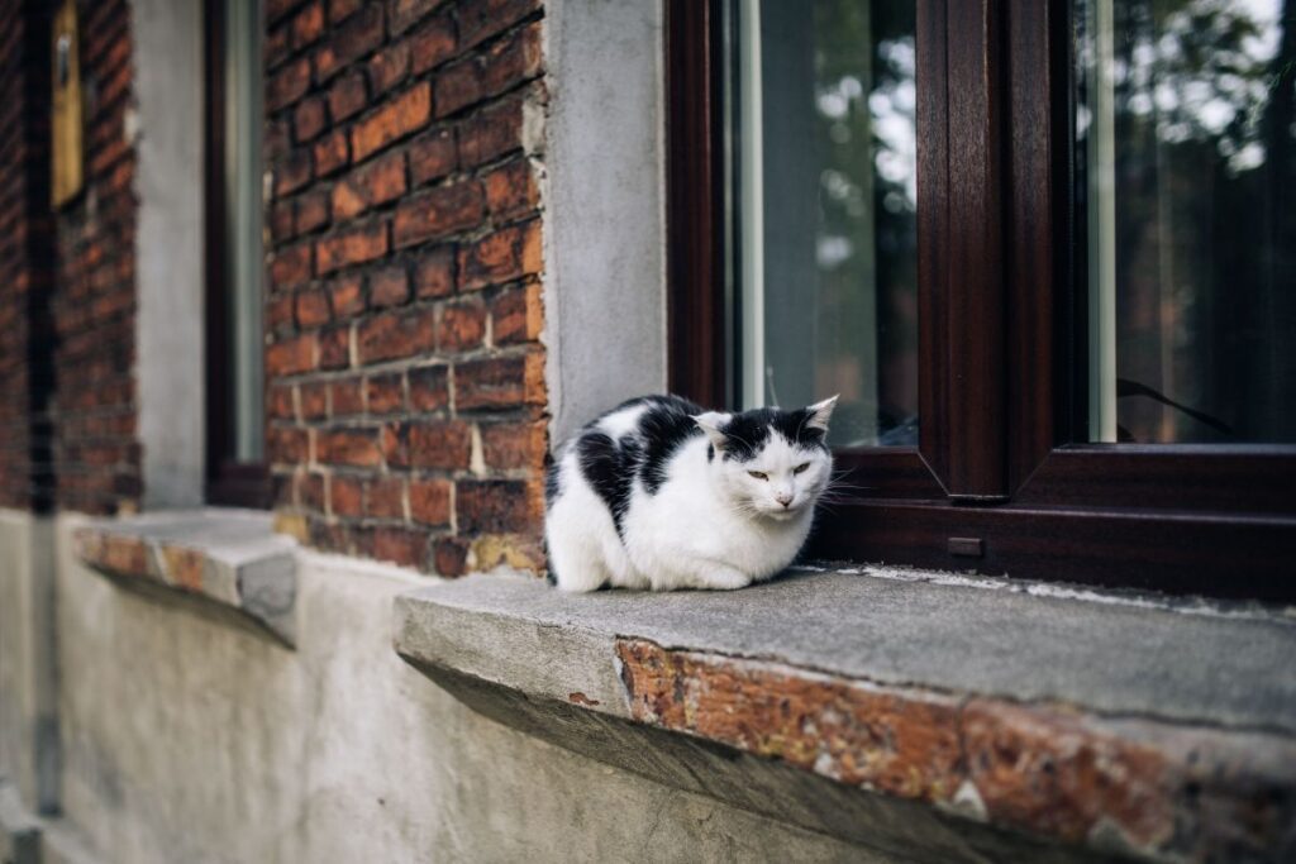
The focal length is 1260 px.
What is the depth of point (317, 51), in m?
2.108
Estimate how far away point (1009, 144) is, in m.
1.461
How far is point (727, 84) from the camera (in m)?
1.777
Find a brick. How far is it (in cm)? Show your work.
Pixel: (438, 213)
Endpoints: (395, 229), (481, 196)
Size in the image = sqrt((481 - 395)^2 + (229 - 196)^2) = 92 px
Actual size ≈ 13.4 cm
Depth = focal length * actual size / size in the image = 1260 * 13.4 / 92 = 183.5 cm
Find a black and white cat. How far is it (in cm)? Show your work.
Pixel: (686, 495)
Endpoints: (546, 526), (830, 464)
Size in the image = sqrt((830 - 546)^2 + (526 - 464)^2) = 291 px
Actual size ≈ 35.8 cm
Depth = focal length * actual size / size in the image = 1260 * 35.8 / 291 = 155.0 cm
